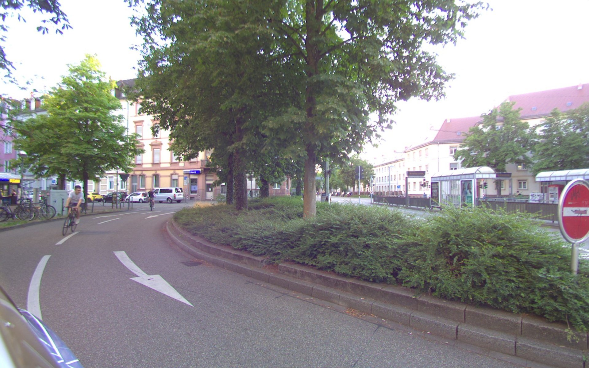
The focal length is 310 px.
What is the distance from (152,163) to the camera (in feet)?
149

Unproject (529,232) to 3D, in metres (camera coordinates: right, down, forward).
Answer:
(2.95, 0.59, 3.76)

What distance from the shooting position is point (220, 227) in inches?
347

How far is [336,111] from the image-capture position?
250 inches

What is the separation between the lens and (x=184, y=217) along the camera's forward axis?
12026 millimetres

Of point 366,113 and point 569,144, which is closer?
point 366,113

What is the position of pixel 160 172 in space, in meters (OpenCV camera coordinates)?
(-19.04, -1.46, 44.96)

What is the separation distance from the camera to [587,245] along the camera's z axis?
10.3ft

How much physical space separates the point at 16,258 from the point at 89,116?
1593 centimetres

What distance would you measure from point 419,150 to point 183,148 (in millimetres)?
52993

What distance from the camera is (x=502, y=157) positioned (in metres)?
44.1

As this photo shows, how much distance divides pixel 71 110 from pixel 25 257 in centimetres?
1680

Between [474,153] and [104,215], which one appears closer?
[104,215]

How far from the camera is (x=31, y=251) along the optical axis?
7.77 metres

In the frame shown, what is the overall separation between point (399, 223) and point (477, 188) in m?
16.4

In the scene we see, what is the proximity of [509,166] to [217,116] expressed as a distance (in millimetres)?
55864

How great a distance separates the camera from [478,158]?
46567 mm

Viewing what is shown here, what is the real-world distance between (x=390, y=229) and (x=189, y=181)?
1626 inches

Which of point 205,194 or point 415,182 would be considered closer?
point 205,194

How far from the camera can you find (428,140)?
5865cm

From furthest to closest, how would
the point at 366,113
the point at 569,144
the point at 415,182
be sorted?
1. the point at 415,182
2. the point at 569,144
3. the point at 366,113

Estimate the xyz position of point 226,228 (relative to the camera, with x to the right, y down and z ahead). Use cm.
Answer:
(-168, 116, 814)

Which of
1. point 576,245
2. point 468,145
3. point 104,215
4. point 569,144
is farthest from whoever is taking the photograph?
point 468,145
